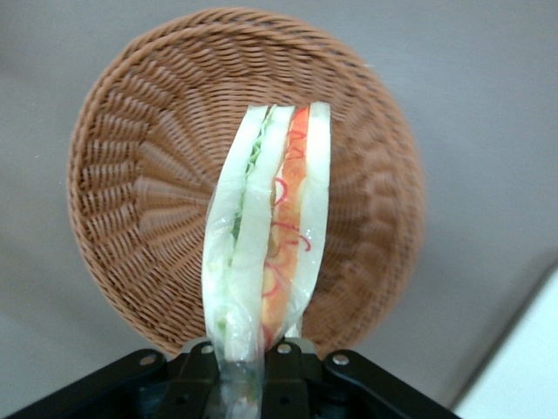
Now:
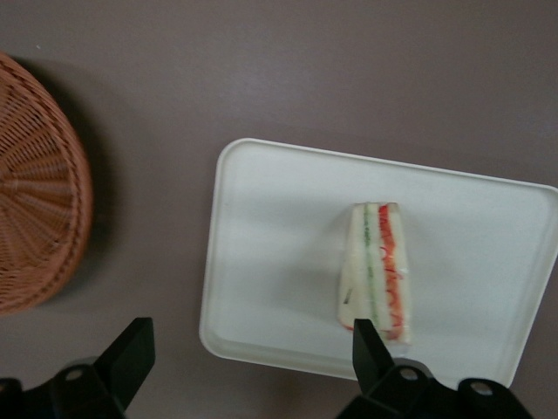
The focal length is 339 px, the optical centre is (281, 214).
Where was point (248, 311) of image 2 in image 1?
out of view
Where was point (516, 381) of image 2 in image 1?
out of view
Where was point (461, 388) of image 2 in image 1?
on the gripper
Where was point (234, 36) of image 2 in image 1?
out of view
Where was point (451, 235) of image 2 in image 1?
out of view
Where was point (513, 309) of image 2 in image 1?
out of view
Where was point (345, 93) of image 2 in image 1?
out of view
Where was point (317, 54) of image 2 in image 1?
out of view
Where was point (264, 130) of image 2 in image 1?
out of view
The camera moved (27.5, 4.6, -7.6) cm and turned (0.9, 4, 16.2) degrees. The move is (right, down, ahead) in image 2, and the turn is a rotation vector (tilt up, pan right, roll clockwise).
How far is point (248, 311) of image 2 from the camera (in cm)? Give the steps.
Match in image 1: out of view, so can't triangulate
Depth by eye ≈ 40.8 cm
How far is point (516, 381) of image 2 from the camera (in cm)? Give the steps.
Match in image 1: out of view, so can't triangulate
Depth by eye ≈ 40.4 cm
